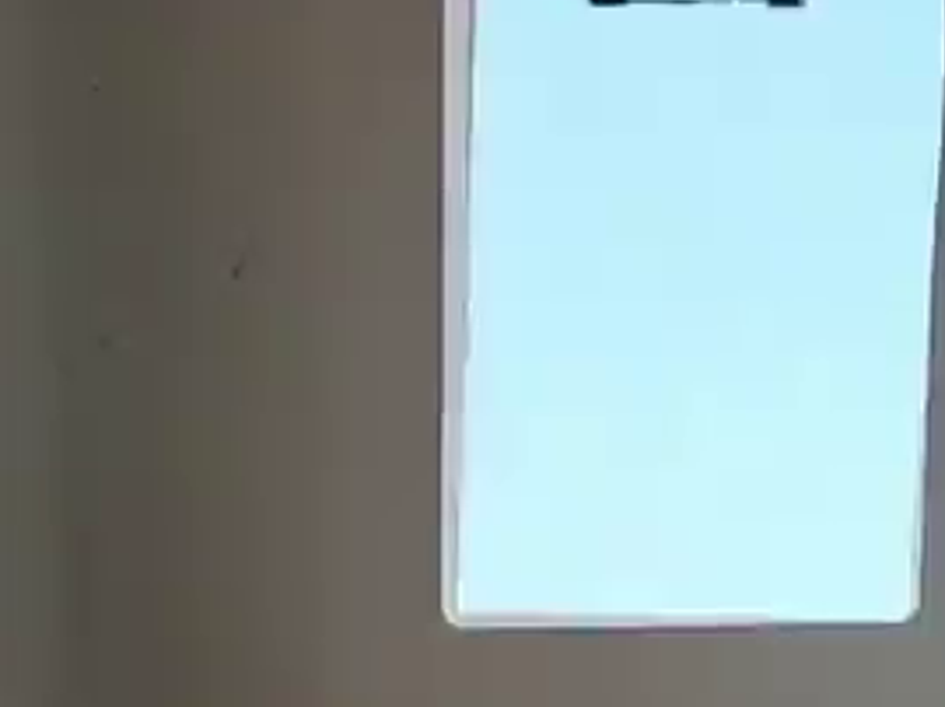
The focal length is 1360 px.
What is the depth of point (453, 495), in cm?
61.9
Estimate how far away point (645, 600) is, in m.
0.624
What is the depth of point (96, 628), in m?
0.621
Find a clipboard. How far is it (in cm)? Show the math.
Pixel: (687, 117)
Edges: (442, 278), (932, 278)
Size in pixels = 932 - 442 = 490 px
Real size ≈ 22.2 cm
Distance = focal length · real size / size in pixels = 1360 · 22.2 / 490 = 61.6 cm
